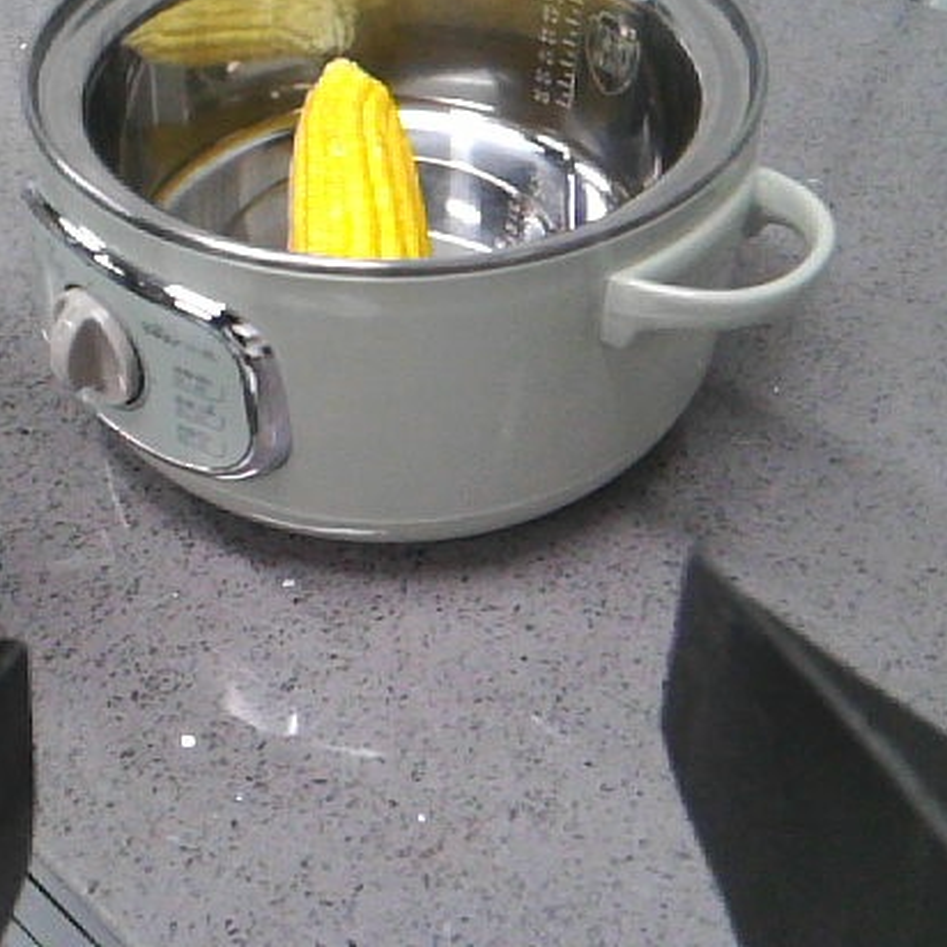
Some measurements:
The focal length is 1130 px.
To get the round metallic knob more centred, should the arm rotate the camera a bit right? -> No
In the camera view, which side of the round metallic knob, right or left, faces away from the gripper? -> Left
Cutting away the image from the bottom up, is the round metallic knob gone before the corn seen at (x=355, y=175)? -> Yes
